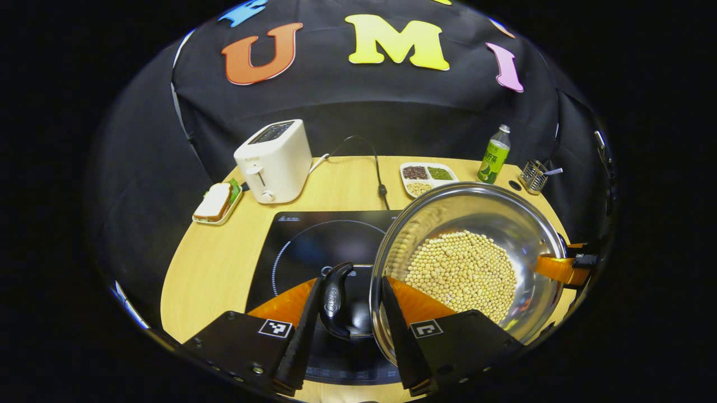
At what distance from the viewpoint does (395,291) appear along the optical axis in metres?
0.112

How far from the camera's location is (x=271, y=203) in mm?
389

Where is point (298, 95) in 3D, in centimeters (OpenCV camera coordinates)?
(-18.7, -39.2, 43.8)

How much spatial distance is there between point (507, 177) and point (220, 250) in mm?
846

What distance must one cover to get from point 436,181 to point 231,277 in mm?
516

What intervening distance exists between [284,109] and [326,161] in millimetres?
251

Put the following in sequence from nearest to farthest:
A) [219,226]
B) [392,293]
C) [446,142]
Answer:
[392,293] < [219,226] < [446,142]

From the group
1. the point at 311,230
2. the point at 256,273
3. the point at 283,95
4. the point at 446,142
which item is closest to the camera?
the point at 256,273

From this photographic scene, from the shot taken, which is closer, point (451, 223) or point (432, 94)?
point (451, 223)

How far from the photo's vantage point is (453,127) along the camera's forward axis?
528mm

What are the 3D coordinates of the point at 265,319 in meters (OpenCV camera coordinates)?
(-0.048, 0.067, 0.065)

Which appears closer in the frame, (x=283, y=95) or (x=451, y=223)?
(x=451, y=223)

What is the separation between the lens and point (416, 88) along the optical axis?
433 mm

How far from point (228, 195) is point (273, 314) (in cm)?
40.5

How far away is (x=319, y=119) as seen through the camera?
1.648 feet

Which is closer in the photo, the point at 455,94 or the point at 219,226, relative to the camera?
the point at 219,226

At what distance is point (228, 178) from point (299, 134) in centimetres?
31.8

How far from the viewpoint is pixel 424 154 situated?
0.609 meters

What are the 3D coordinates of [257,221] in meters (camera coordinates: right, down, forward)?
(-0.221, 0.040, 0.346)

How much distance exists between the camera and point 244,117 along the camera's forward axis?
0.457 metres

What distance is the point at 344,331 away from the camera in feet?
0.354

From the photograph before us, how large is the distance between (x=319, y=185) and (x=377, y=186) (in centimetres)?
14.5

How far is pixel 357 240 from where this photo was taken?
258mm
